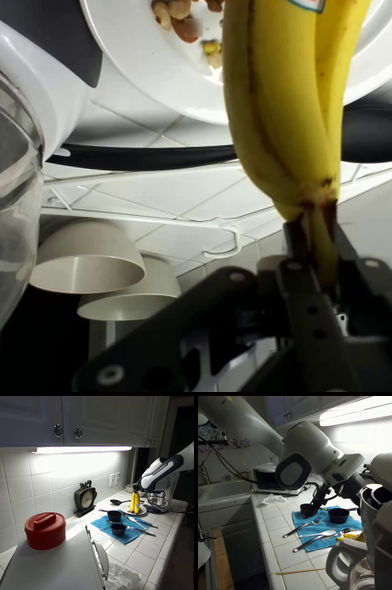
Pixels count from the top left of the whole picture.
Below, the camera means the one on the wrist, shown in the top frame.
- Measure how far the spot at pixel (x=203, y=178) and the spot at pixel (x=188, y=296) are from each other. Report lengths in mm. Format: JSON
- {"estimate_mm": 313}
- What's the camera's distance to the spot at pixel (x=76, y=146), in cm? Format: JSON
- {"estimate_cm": 32.4}
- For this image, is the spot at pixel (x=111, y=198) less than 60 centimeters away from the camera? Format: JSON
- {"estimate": true}
